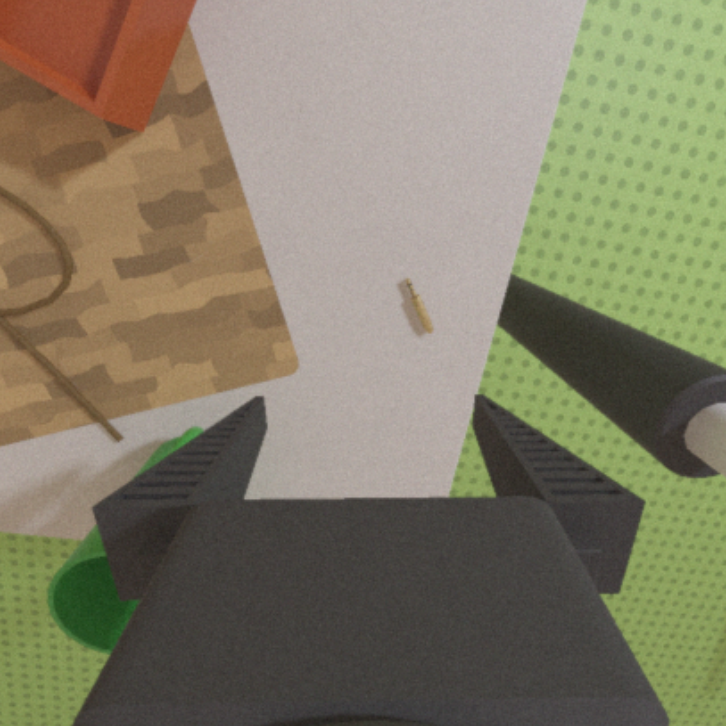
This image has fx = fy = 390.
1. I need to know: is point (651, 678) nearer the camera than the plug located at (420, 307) is?
No.
2. I need to know: is point (432, 254) nearer the camera than point (91, 662) is?
Yes.
3. I need to know: is point (470, 275) nearer the camera than point (532, 314) is?
Yes.
4. Could you estimate how far point (621, 259) is from the camera? Measure in m.
Approximately 1.110 m.
5. What's the depth of point (639, 218) in this frame? Measure in m.
Approximately 1.065 m.
6. Any idea how far point (532, 314) is from point (621, 259)? Measure in m.
Approximately 0.842 m.
